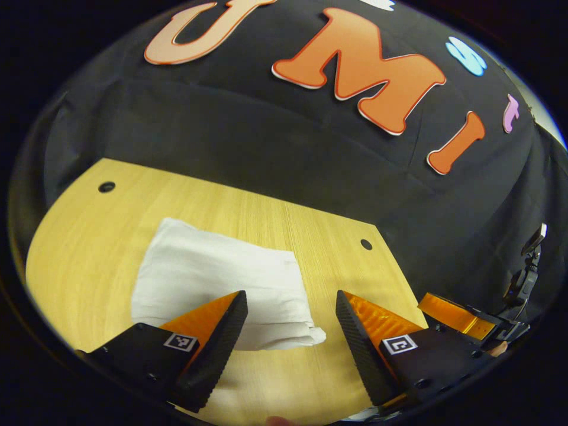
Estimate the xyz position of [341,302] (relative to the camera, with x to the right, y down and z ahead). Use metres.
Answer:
(0.045, 0.082, 0.132)

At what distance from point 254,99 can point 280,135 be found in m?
0.106

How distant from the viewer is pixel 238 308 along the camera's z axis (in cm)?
12.6

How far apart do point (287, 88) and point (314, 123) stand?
0.338ft

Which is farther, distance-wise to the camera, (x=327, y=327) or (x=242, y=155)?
(x=242, y=155)

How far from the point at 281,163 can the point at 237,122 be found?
0.149 metres

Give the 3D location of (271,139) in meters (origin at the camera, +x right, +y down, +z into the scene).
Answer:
(-0.028, -0.182, 0.383)

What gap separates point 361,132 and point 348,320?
404mm

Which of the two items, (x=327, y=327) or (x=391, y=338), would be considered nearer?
(x=391, y=338)

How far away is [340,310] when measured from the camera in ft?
0.424

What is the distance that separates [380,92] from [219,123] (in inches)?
13.97

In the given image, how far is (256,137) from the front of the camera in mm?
385

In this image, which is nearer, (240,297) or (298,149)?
(240,297)

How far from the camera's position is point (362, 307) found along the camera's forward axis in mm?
114

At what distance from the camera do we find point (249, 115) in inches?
13.62

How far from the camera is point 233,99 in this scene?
320 mm

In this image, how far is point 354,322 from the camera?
9.6cm

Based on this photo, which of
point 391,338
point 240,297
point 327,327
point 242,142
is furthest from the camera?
point 242,142

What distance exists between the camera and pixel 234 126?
368mm

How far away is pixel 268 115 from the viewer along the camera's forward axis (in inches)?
13.39

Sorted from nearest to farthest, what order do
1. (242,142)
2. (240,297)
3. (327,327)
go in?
(240,297) → (327,327) → (242,142)

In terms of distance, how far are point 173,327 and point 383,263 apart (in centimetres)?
58.6

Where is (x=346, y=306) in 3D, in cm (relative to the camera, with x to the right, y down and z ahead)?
(4.5, 7.8, 11.9)
